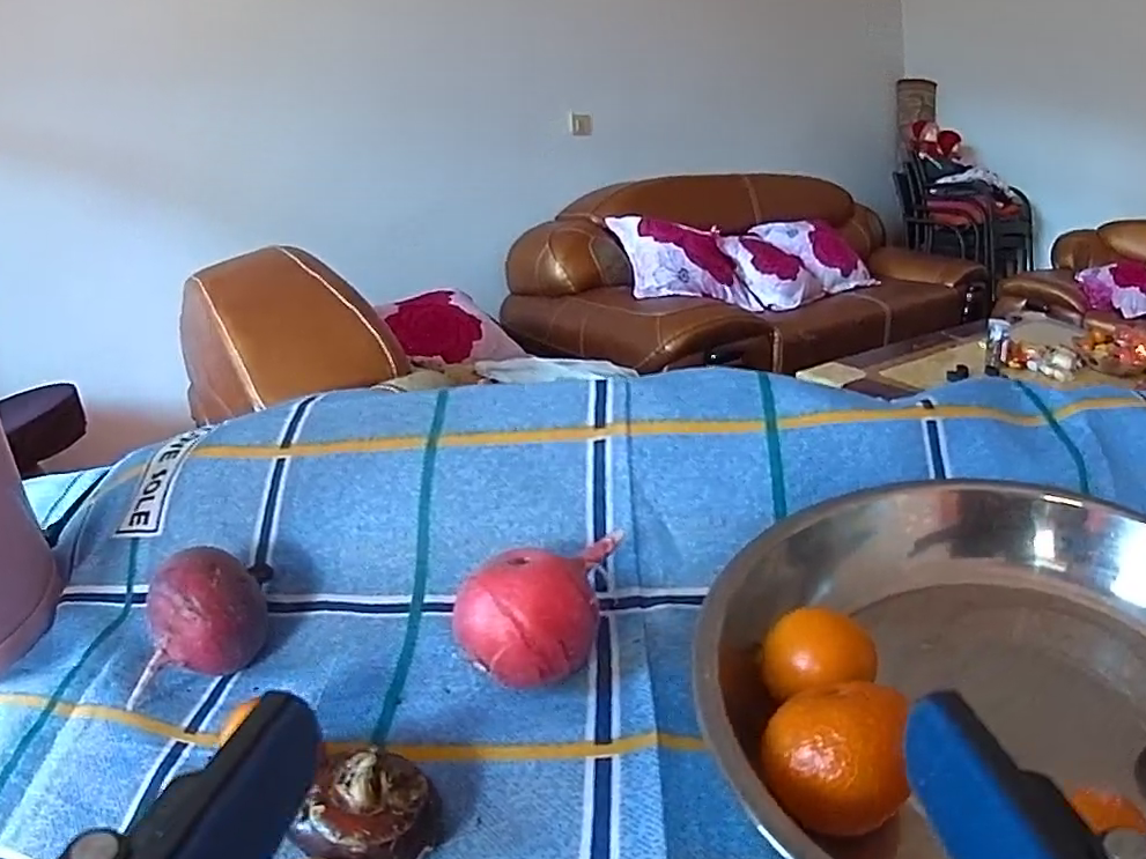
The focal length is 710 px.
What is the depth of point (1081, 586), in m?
0.259
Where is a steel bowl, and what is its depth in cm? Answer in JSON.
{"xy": [1063, 612], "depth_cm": 25.3}
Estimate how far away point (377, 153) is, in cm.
217.3
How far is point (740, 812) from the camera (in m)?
0.194
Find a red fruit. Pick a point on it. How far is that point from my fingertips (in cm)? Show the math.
Where the fingertips would meet: pixel (607, 681), depth ≈ 13.1 cm
Red fruit: pixel (523, 622), depth ≈ 22.5 cm
Forward = object depth − fingertip depth = 22.5 − 13.1 = 9.4 cm
Right of the fingertips ≈ -2.7 cm
Down from the fingertips ≈ 0.6 cm
Distance = √(forward² + right² + down²) = √(9.4² + (-2.7)² + 0.6²) = 9.8 cm
